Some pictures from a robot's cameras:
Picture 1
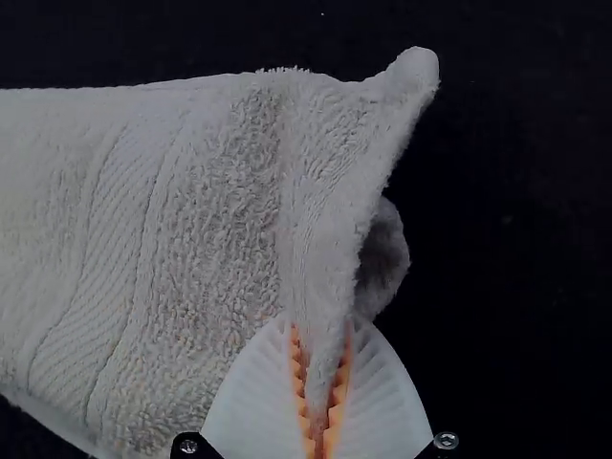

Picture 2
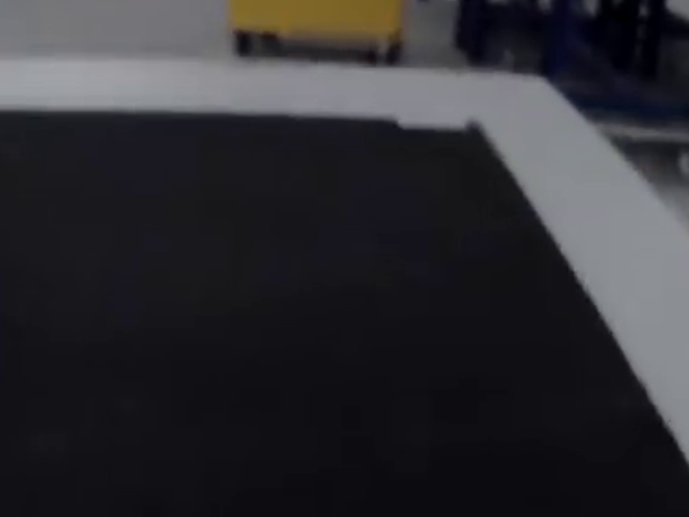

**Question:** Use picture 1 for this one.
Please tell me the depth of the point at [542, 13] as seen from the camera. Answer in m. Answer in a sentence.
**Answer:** The photo places the point at [542, 13] at a depth of 0.145 m.

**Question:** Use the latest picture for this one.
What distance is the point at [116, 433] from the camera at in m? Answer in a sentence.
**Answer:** The distance from the camera to the point at [116, 433] is 0.444 m.

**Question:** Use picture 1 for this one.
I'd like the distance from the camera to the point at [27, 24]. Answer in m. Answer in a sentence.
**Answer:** Measured from the camera, the point at [27, 24] is 0.210 m away.

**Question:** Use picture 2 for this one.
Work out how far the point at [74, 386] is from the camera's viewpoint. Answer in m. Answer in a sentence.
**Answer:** The photo places the point at [74, 386] at a depth of 0.476 m.

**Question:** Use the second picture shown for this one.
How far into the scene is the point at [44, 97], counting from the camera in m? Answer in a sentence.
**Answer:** The estimated depth of the point at [44, 97] from the camera is 0.940 m.

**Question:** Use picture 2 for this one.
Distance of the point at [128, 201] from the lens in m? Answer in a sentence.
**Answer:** Measured from the camera, the point at [128, 201] is 0.694 m away.

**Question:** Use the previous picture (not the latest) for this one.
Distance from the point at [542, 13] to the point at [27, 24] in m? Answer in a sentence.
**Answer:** The point at [542, 13] lies at a distance from the point at [27, 24] of about 0.237 m.

